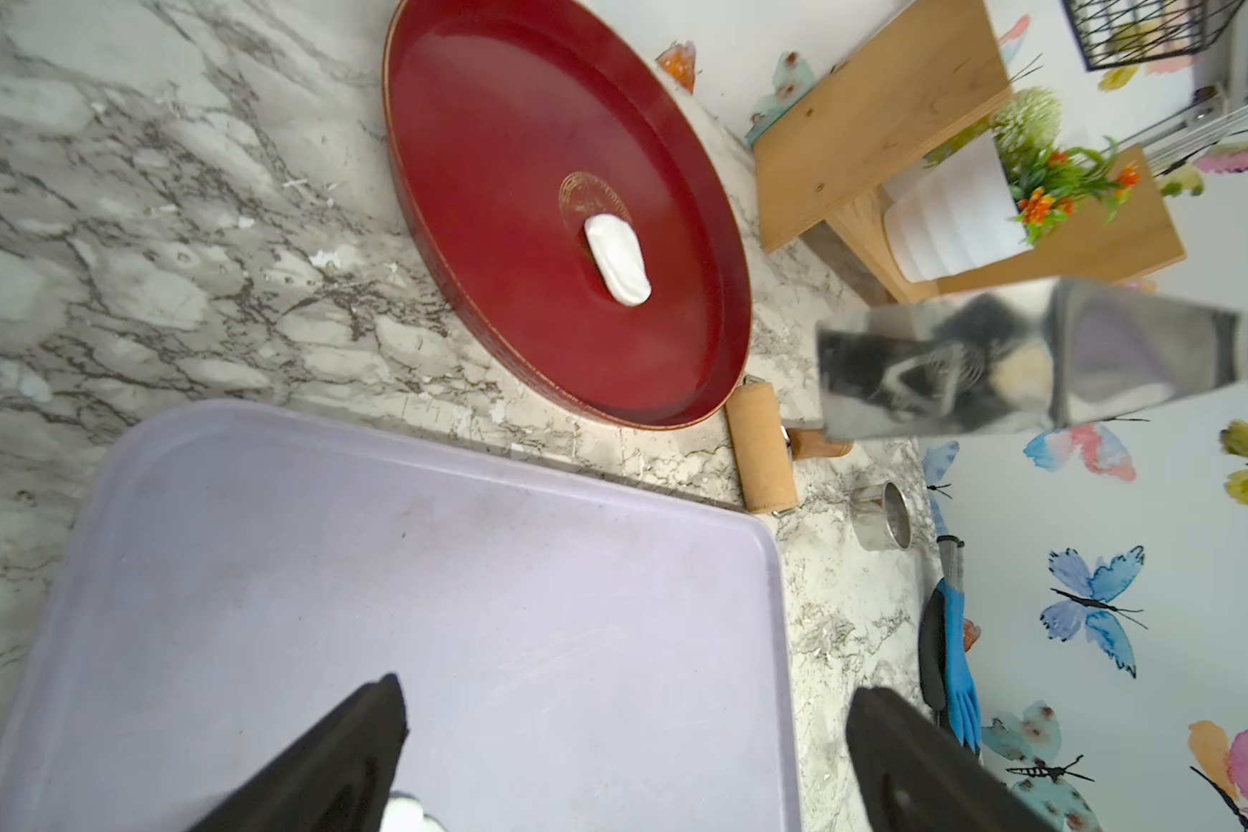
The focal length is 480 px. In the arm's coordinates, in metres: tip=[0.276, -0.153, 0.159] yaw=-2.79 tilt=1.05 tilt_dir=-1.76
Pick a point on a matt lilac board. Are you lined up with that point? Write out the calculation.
Matt lilac board: pixel (297, 554)
Going straight down, the gripper lands at: (387, 672)
Error right in the picture ≈ -0.041 m
Error up in the picture ≈ 0.040 m
Picture right, in the arm's axes = (cos(yaw), sin(yaw)) = (cos(-2.79), sin(-2.79)) = (-0.939, -0.344)
Picture up, in the arm's axes = (-sin(yaw), cos(yaw)) = (0.344, -0.939)
Move = error right × picture right + error up × picture up = -0.041 × (-0.939, -0.344) + 0.040 × (0.344, -0.939) = (0.052, -0.023) m
New position = tip + move = (0.276, -0.153) + (0.052, -0.023) = (0.328, -0.176) m
Distance to move = √(0.052² + (-0.023)²) = 0.057 m
Lined up (within 0.02 m)? 0.057 ≥ 0.02, so no
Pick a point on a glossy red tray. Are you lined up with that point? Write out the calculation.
Glossy red tray: pixel (539, 129)
Going straight down, the gripper lands at: (387, 672)
Error right in the picture ≈ 0.041 m
Error up in the picture ≈ 0.315 m
Picture right, in the arm's axes = (cos(yaw), sin(yaw)) = (cos(-2.79), sin(-2.79)) = (-0.939, -0.344)
Picture up, in the arm's axes = (-sin(yaw), cos(yaw)) = (0.344, -0.939)
Move = error right × picture right + error up × picture up = 0.041 × (-0.939, -0.344) + 0.315 × (0.344, -0.939) = (0.070, -0.310) m
New position = tip + move = (0.276, -0.153) + (0.070, -0.310) = (0.346, -0.463) m
Distance to move = √(0.070² + (-0.310)²) = 0.318 m
Lined up (within 0.02 m)? 0.318 ≥ 0.02, so no
